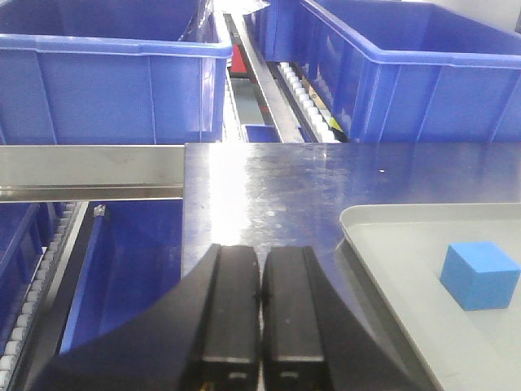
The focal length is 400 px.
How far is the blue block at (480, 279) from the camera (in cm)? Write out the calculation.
Real span: about 4.9 cm
Opposite edges: (479, 242), (481, 310)
Span in the image = sqrt((481 - 479)^2 + (310 - 242)^2) = 68 px
Distance = focal length * real span / span in the image = 400 * 4.9 / 68 = 28.8 cm
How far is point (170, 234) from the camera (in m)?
1.218
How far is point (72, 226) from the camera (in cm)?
118.7
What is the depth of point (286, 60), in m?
1.019
